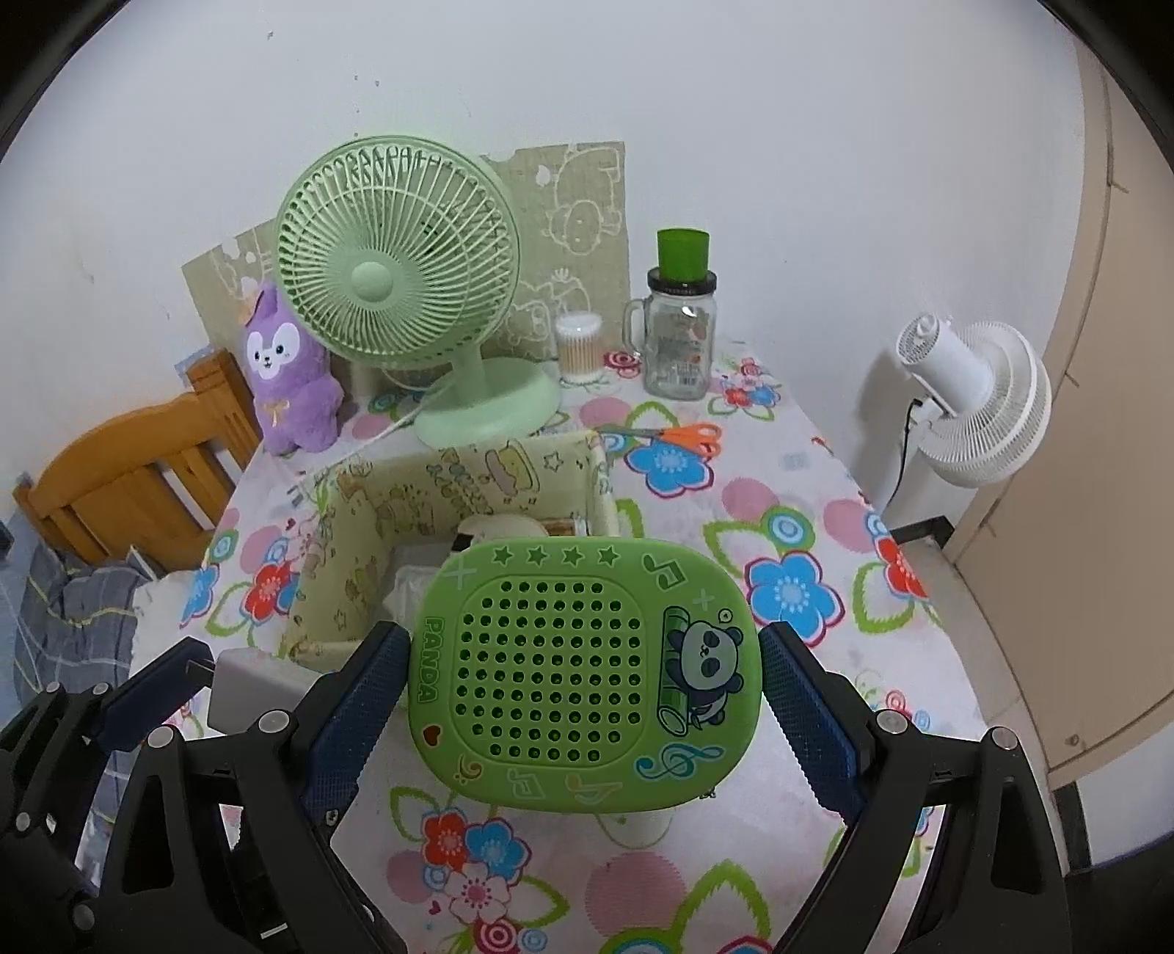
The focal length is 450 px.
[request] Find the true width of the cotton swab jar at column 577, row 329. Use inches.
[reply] I'd say 2.1 inches.
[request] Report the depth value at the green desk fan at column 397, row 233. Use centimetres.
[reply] The green desk fan at column 397, row 233 sits about 26.0 centimetres away.
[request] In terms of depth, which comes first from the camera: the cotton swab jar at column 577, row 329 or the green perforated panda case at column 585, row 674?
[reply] The green perforated panda case is closer to the camera.
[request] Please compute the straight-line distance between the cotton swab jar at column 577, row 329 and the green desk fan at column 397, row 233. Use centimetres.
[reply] Around 26.3 centimetres, point to point.
